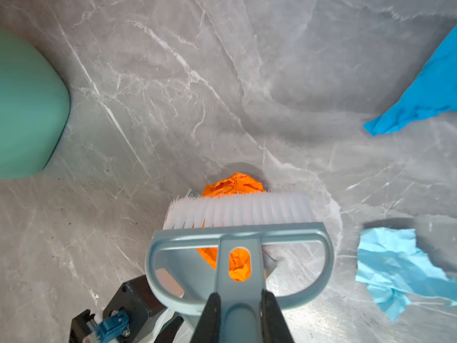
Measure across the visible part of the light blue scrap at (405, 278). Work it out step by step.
Physical size ≈ 5.5 cm
Endpoints: (378, 304), (428, 257)
Apparent size = √((428 − 378)² + (304 − 257)²) = 69 px
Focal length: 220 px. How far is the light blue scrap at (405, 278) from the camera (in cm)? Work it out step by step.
Depth = focal length × physical size ÷ apparent size = 220 × 5.5 ÷ 69 = 17.5 cm
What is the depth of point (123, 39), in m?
0.305
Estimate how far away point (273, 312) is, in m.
0.071
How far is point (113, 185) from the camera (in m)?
0.320
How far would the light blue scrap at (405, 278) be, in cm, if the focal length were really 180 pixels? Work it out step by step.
Depth = focal length × physical size ÷ apparent size = 180 × 5.5 ÷ 69 = 14.3 cm
